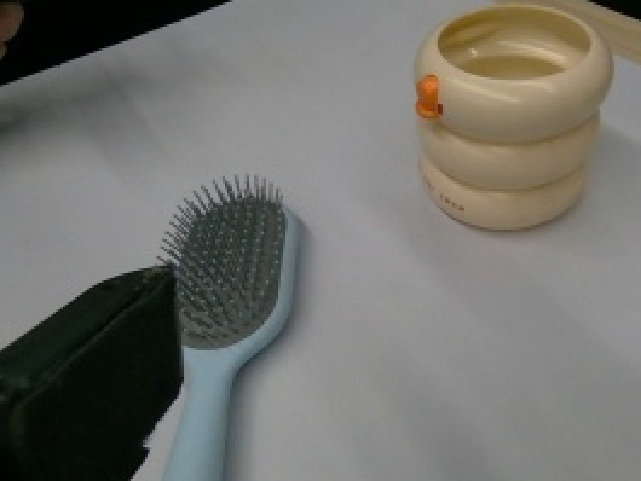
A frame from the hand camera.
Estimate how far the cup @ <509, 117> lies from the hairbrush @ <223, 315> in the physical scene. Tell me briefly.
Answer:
The segment joining the hairbrush @ <223, 315> and the cup @ <509, 117> has a length of 172 millimetres.
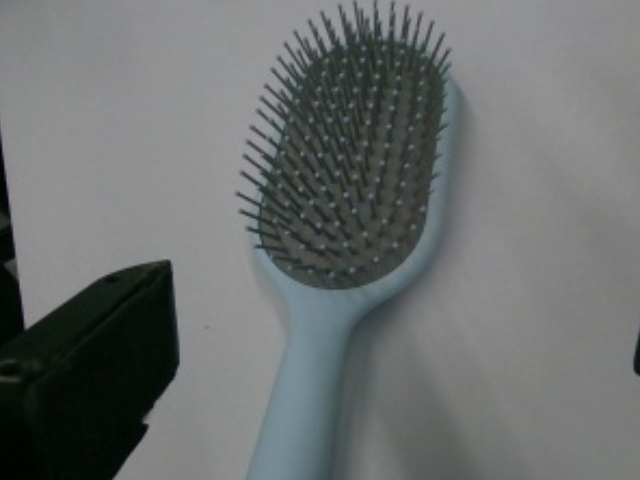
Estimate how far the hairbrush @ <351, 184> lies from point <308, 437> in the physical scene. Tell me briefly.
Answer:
The segment joining point <308, 437> and the hairbrush @ <351, 184> has a length of 83 millimetres.
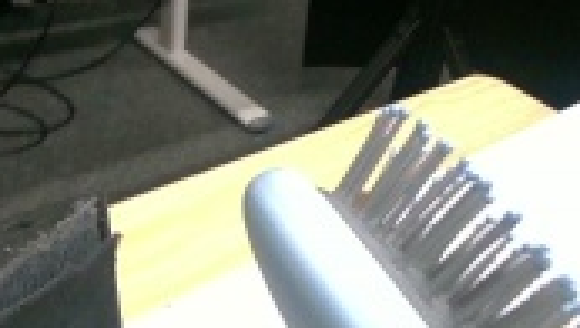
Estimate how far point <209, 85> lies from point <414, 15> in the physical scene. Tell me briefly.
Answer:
The segment joining point <414, 15> and point <209, 85> has a length of 526 millimetres.
